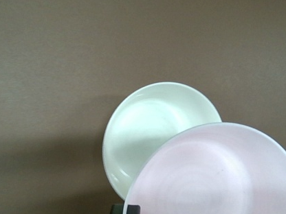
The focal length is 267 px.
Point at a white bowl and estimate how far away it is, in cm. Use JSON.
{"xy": [150, 134], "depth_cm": 27.4}
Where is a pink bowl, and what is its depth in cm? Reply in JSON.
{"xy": [219, 196], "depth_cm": 19.6}
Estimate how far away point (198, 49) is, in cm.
29.7
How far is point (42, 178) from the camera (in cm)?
25.0
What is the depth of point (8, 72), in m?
0.239
